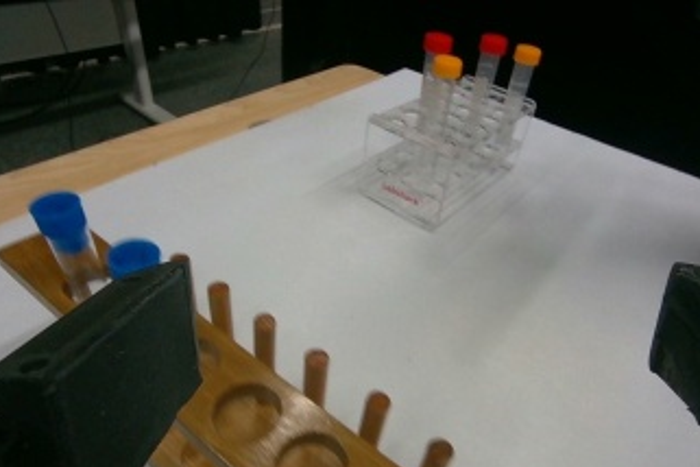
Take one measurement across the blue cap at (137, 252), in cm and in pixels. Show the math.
True size ≈ 1.6 cm
Edges: (108, 264), (156, 246)
Apparent size = √((156 − 108)² + (264 − 246)²) = 51 px
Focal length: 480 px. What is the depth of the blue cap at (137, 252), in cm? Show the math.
Distance = focal length × true size / apparent size = 480 × 1.6 / 51 = 15.1 cm
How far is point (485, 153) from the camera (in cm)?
44.1
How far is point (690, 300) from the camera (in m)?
0.075
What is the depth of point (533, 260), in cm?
38.0
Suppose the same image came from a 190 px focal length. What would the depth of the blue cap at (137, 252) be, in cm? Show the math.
Distance = focal length × true size / apparent size = 190 × 1.6 / 51 = 6.0 cm
